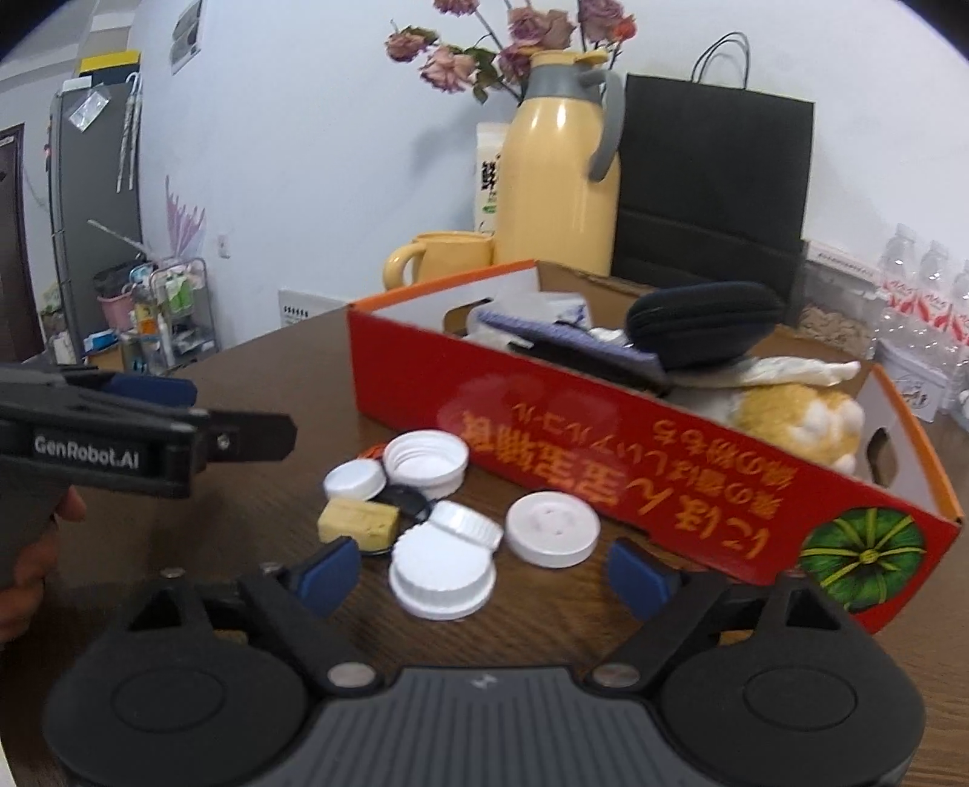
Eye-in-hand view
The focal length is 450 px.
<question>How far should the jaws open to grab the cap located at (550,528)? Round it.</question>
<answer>About 4cm</answer>
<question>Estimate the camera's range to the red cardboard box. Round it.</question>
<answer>About 16cm</answer>
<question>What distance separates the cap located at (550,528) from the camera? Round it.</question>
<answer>About 19cm</answer>
